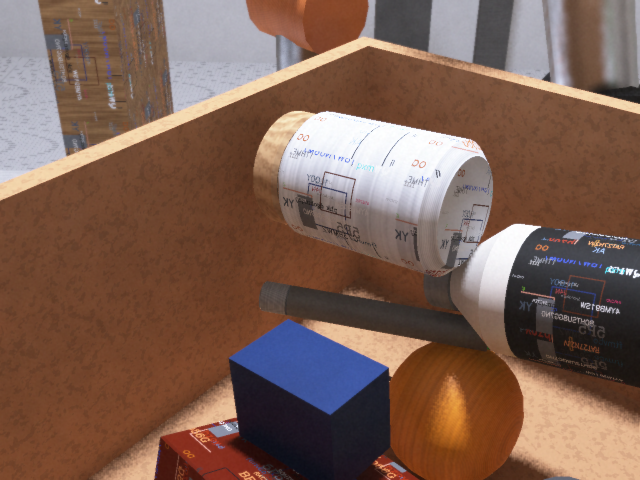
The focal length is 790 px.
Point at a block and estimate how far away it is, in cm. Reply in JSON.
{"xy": [312, 402], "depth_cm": 27.3}
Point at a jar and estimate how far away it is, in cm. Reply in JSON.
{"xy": [376, 188], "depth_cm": 32.9}
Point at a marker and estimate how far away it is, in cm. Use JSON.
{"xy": [370, 315], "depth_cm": 38.4}
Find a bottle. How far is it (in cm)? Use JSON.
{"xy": [552, 299], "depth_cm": 31.5}
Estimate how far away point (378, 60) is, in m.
0.47
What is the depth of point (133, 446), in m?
0.42
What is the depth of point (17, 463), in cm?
36.1
